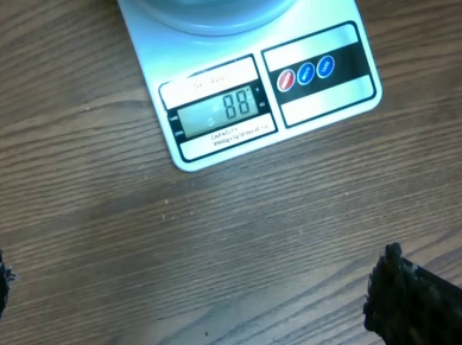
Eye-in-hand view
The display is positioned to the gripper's right.
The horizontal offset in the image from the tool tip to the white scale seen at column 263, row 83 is 0.046 meters to the right.
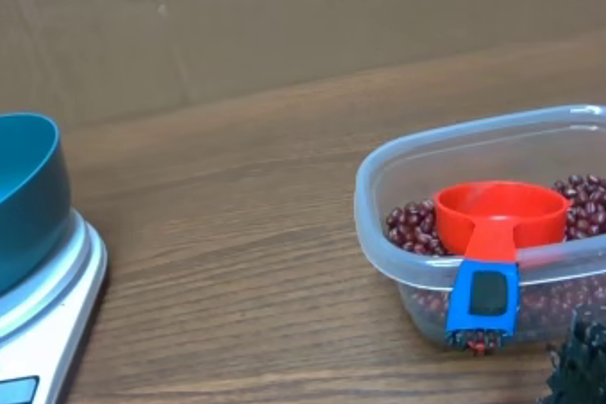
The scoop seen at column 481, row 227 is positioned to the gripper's right.
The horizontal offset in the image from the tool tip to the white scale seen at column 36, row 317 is 0.149 meters to the left.
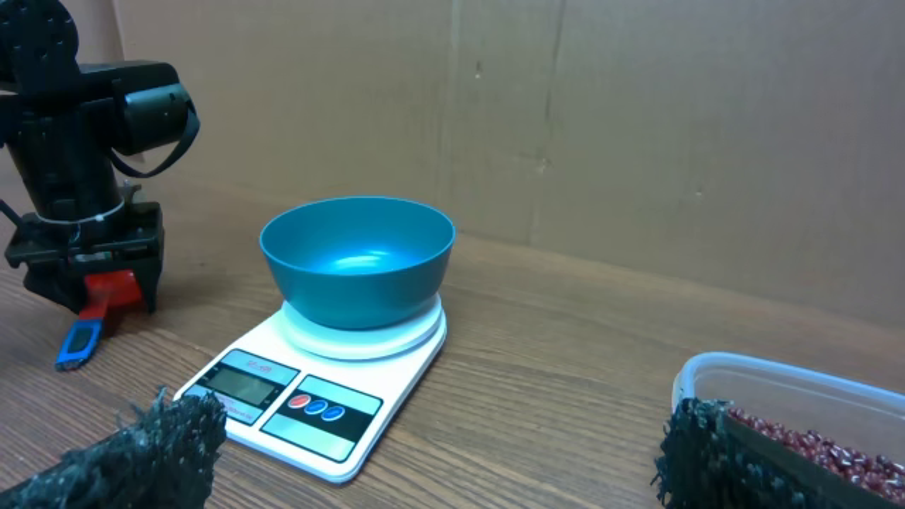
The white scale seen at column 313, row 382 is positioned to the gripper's left.
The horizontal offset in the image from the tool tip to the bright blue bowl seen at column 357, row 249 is 0.098 meters to the left.
